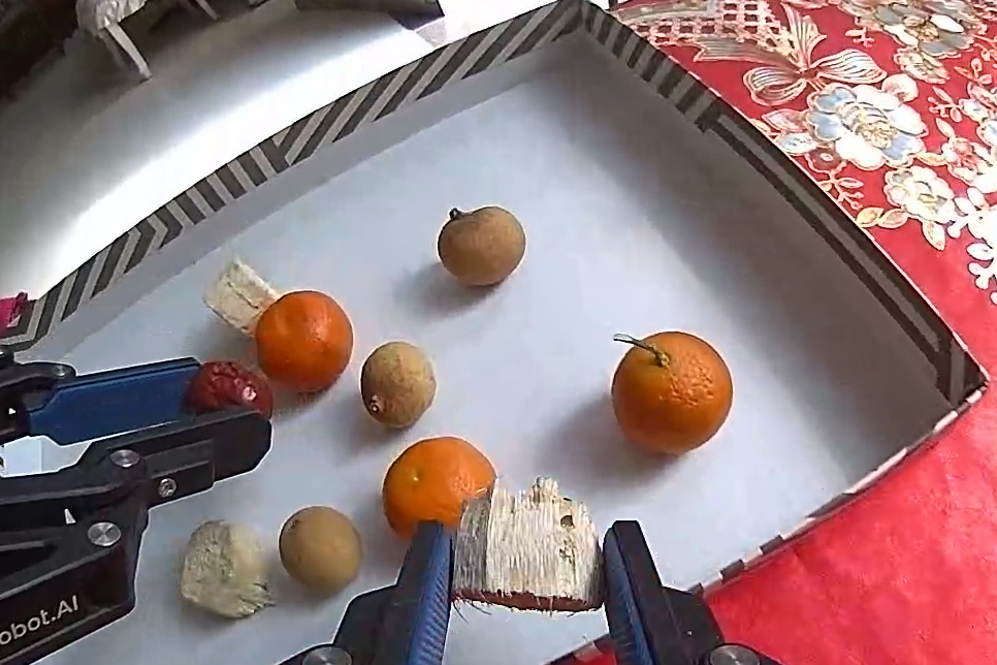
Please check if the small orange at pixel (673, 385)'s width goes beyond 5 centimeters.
no
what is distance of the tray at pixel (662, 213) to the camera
21.6 centimeters
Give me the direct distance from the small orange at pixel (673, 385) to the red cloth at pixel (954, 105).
20.4 centimeters
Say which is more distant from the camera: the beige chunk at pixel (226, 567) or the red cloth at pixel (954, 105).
the red cloth
